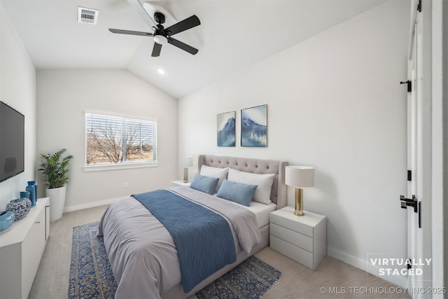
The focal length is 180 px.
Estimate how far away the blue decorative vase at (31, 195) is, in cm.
229.1
